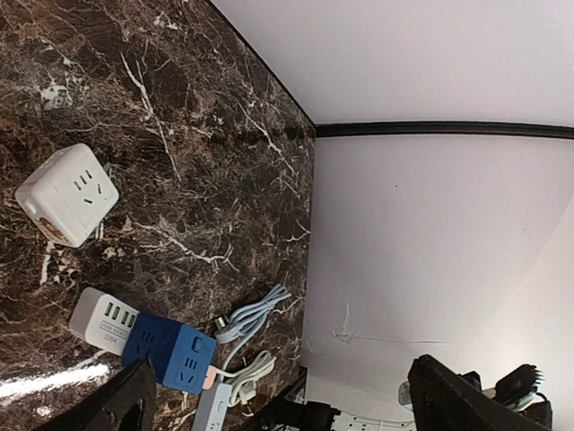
If two balls were rolled at equal speed straight from the camera, one to the blue plug block at (180, 352) and one to the white power strip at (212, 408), which object would be hit later, the blue plug block at (180, 352) or the white power strip?
A) the white power strip
B) the blue plug block

A)

Where would the blue plug block at (180, 352) land, top or bottom, once the image is given a quarter-turn clockwise?
A) bottom
B) top

B)

If this photo were converted to a disparity image with closer points shown lighter, which would be lighter, the blue plug block at (180, 352) or the white power strip?
A) the blue plug block
B) the white power strip

A)

